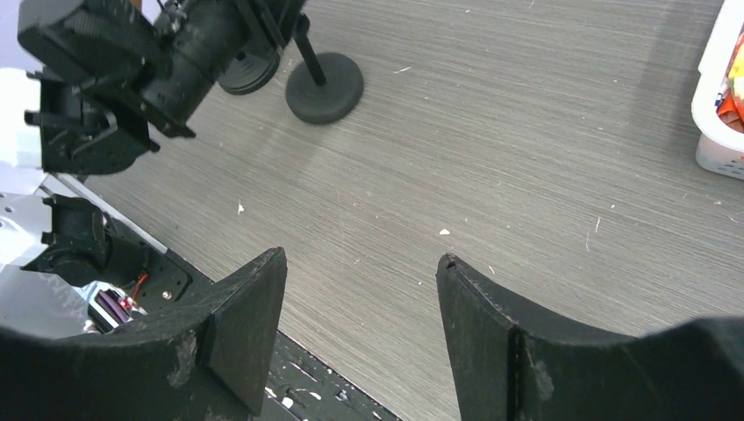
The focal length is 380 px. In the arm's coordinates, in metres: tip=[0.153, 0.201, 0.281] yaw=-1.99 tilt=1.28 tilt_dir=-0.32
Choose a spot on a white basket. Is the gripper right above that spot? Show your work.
White basket: at (729, 161)
Going straight down, the gripper lands at: (443, 328)
Gap right in the picture ~ 0.259 m
Gap up in the picture ~ 0.123 m
Picture right, in the arm's axes = (cos(yaw), sin(yaw)) = (cos(-1.99), sin(-1.99)) = (-0.407, -0.913)
Picture up, in the arm's axes = (-sin(yaw), cos(yaw)) = (0.913, -0.407)
Move = gap right * picture right + gap up * picture up = 0.259 * (-0.407, -0.913) + 0.123 * (0.913, -0.407) = (0.007, -0.287) m
Goal = tip + move = (0.153, 0.201) + (0.007, -0.287) = (0.160, -0.086) m
Distance to move = sqrt(0.007**2 + (-0.287)**2) = 0.287 m
Lined up (within 0.02 m)? 0.287 >= 0.02, so no
